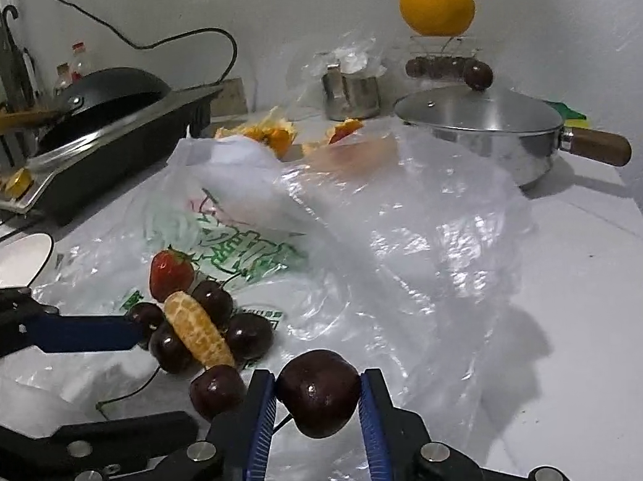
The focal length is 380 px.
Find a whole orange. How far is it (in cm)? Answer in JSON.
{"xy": [437, 2], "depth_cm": 34.0}
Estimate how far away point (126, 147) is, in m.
0.47
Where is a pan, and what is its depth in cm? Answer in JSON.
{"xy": [102, 119], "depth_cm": 49.7}
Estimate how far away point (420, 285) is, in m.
0.15
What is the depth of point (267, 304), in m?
0.24
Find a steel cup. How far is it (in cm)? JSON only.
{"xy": [351, 93], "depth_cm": 50.7}
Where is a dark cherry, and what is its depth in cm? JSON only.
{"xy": [319, 399], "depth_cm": 11.0}
